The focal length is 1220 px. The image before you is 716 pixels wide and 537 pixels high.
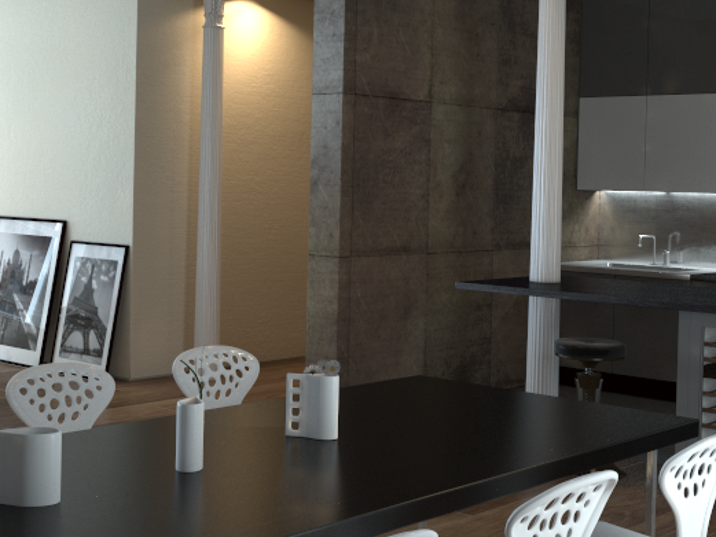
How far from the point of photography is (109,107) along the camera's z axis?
900 centimetres

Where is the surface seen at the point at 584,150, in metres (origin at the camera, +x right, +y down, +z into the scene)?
(1.76, -0.92, 9.39)

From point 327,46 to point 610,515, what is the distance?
134 inches

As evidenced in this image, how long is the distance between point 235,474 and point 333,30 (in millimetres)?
4737

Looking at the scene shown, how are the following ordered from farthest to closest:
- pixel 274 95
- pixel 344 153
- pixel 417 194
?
pixel 274 95
pixel 417 194
pixel 344 153

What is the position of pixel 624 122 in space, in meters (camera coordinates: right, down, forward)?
(2.02, -1.10, 9.15)

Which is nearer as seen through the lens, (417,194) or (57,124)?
(417,194)

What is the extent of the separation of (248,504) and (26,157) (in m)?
7.41

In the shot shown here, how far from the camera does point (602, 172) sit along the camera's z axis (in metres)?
9.29

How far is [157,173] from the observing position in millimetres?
8985

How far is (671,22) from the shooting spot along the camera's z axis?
348 inches

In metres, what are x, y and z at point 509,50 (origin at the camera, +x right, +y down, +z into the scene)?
(1.09, -1.57, 8.69)

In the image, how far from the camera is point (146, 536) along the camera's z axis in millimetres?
2614

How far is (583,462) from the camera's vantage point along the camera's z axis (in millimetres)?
3522

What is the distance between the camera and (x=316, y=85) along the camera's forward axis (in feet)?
24.8

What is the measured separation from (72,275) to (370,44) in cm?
316

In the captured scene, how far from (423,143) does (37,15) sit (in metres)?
3.55

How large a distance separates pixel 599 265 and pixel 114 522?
23.4 feet

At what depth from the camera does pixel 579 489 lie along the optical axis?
288 cm

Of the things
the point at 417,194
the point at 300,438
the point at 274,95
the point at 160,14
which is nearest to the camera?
the point at 300,438

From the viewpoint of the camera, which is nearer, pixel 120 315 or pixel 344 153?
pixel 344 153

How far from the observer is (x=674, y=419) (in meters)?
4.04

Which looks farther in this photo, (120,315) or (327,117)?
(120,315)
